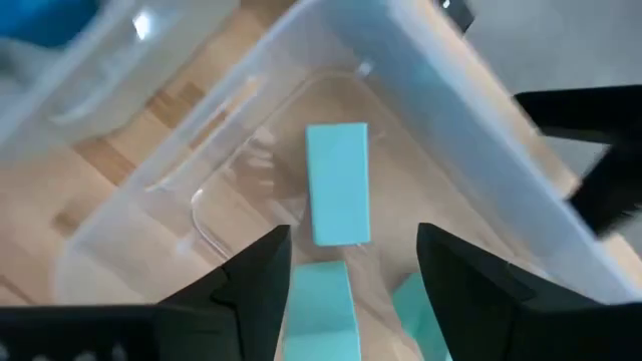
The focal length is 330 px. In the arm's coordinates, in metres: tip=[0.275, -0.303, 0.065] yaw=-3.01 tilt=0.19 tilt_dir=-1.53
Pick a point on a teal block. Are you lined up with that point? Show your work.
Teal block: pixel (322, 327)
Spot straight below the gripper: (344, 191)
Gap right in the image ≈ -0.012 m
Gap up in the image ≈ -0.044 m
Image right, in the arm's axes = (cos(yaw), sin(yaw)) = (cos(-3.01), sin(-3.01)) = (-0.991, -0.131)
Image up, in the arm's axes = (-sin(yaw), cos(yaw)) = (0.131, -0.991)
Move = gap right * image right + gap up * image up = -0.012 * (-0.991, -0.131) + (-0.044) * (0.131, -0.991) = (0.006, 0.045) m
New position = tip + move = (0.275, -0.303) + (0.006, 0.045) = (0.281, -0.258) m
Distance to move = sqrt(0.006^2 + 0.045^2) = 0.045 m
Lined up (within 0.02 m)? 0.045 >= 0.02, so no
